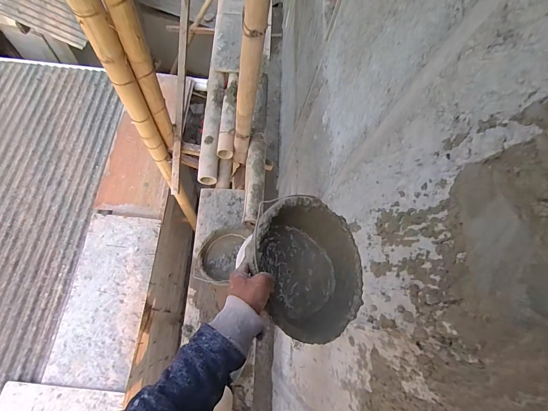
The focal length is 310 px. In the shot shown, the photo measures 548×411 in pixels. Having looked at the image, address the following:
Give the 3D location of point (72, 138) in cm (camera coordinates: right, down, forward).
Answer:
(-159.6, -53.1, 232.1)

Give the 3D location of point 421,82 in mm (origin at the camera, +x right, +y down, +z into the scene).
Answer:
(370, -315, 836)

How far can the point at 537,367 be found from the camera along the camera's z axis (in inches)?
19.20

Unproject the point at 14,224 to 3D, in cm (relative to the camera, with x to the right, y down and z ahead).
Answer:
(-179.6, 13.0, 198.8)

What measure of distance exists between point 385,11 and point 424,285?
86.7 centimetres

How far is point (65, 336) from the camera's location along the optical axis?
5.716 ft

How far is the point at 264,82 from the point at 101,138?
1.530m

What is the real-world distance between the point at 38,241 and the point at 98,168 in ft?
2.127

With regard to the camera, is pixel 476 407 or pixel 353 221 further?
pixel 353 221

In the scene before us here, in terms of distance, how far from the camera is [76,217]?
6.915 feet

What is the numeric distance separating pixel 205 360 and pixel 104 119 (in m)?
2.547

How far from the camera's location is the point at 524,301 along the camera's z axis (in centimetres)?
35.5

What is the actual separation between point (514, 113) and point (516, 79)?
0.058 m

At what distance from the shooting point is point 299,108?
234.5 centimetres

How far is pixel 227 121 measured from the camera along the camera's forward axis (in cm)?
149.1

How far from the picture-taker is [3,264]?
6.213ft

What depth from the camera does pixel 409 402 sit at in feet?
2.600

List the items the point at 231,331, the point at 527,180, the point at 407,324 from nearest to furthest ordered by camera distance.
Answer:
the point at 231,331 < the point at 527,180 < the point at 407,324

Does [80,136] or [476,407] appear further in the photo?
[80,136]

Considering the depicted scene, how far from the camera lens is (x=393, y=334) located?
0.878 m

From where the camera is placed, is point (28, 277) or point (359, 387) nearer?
point (359, 387)

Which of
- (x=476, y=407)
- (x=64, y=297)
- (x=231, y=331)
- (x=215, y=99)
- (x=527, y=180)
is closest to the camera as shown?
(x=231, y=331)

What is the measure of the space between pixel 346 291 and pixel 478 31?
22.13 inches
